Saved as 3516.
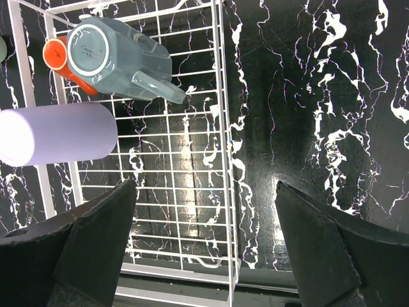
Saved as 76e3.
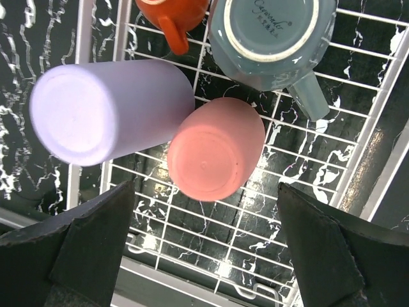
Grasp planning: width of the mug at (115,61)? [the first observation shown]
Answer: That'd be about 2.8 inches.
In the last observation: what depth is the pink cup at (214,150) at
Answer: Close to 6.2 inches.
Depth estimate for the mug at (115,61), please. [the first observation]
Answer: Somewhere near 9.3 inches.
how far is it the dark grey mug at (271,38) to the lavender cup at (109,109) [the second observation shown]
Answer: Around 3.8 inches, point to point.
